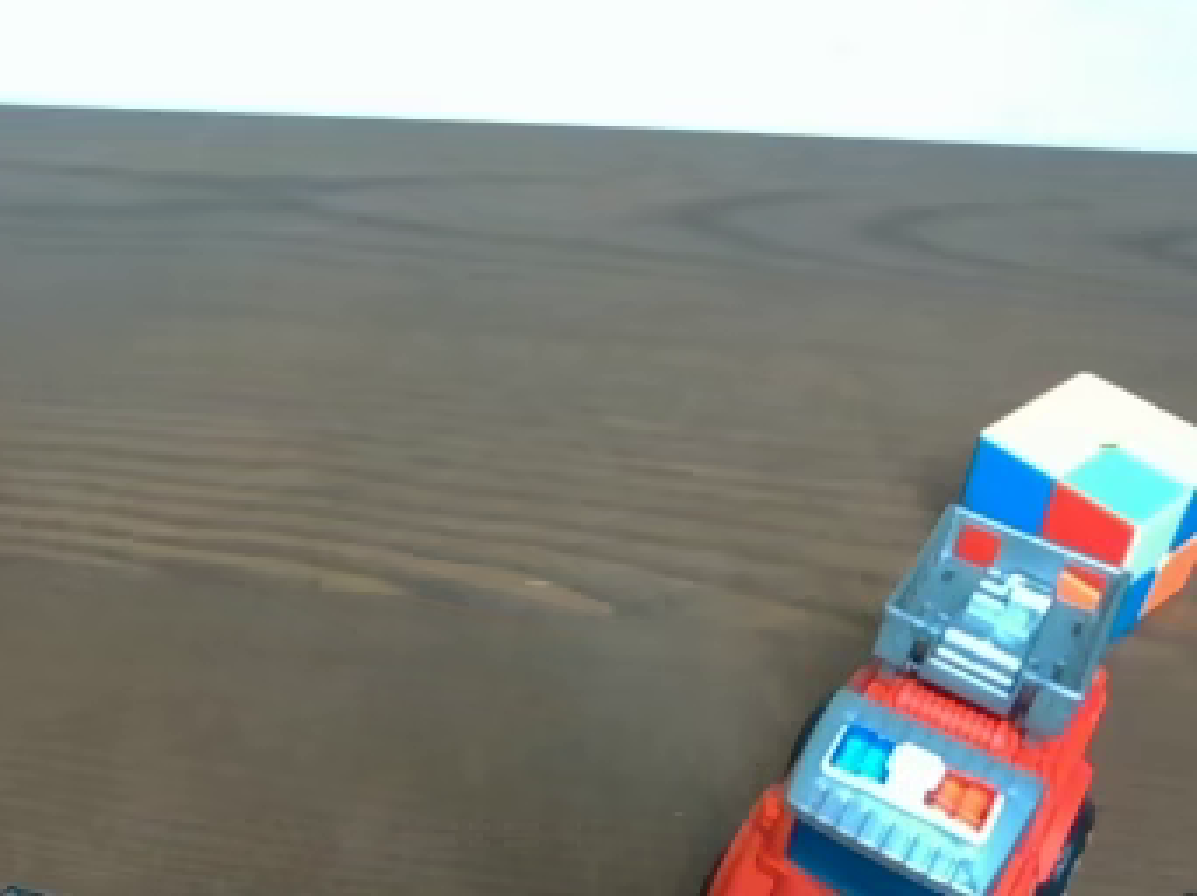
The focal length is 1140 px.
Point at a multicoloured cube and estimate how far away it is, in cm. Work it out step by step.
Pixel: (1097, 470)
Opposite edges: (1024, 408), (1195, 559)
Apparent span = sqrt((1195 - 1024)^2 + (559 - 408)^2) = 228 px
Real span ≈ 6.3 cm
Depth = focal length * real span / apparent span = 1140 * 6.3 / 228 = 31.5 cm
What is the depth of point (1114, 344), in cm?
43.0
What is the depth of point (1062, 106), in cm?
55.6
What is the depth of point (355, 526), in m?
0.359
